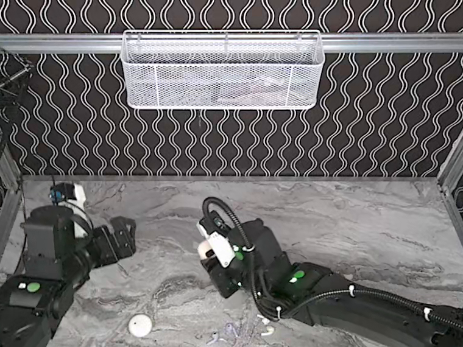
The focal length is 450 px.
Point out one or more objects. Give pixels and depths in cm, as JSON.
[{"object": "white wire mesh basket", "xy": [262, 75], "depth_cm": 96.3}]
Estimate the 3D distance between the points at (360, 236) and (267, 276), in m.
0.547
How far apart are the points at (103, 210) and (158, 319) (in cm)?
34.5
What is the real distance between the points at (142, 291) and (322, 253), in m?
0.435
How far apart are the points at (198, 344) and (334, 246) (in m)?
0.410
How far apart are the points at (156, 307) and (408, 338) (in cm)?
58.5
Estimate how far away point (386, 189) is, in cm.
120.8
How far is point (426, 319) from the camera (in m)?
0.508
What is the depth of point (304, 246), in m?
1.093
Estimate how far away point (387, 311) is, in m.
0.545
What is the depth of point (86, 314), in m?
0.980
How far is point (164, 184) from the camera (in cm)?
122.6
